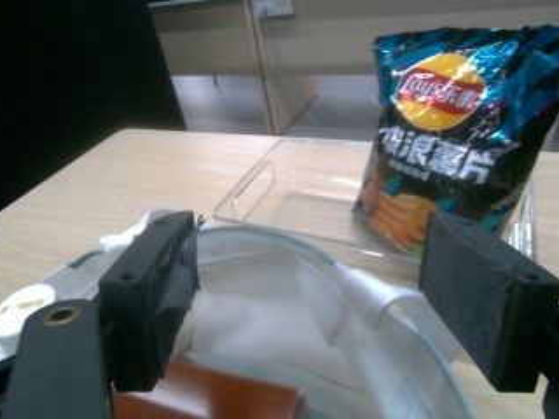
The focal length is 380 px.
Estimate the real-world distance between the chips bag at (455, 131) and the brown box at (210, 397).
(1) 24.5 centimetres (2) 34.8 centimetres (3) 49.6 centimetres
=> 1
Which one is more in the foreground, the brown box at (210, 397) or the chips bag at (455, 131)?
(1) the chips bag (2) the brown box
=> 2
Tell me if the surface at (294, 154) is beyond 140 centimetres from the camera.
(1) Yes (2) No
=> 2
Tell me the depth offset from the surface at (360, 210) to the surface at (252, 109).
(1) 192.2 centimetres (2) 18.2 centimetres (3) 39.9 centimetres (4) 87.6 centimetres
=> 1
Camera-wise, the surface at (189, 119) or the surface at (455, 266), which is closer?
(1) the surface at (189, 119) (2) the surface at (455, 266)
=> 2
